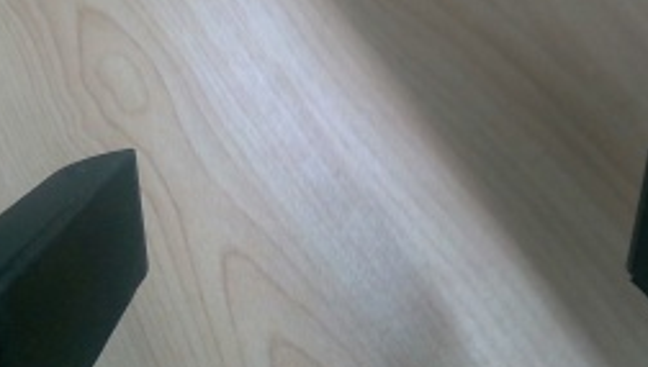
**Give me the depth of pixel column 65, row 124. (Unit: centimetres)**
20.5 cm

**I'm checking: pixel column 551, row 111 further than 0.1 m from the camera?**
Yes

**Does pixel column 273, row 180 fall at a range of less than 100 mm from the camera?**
No

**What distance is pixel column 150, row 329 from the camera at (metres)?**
0.185 m

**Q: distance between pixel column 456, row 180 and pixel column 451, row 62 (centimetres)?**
4.9 cm

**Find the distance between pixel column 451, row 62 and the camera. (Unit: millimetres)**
218 mm

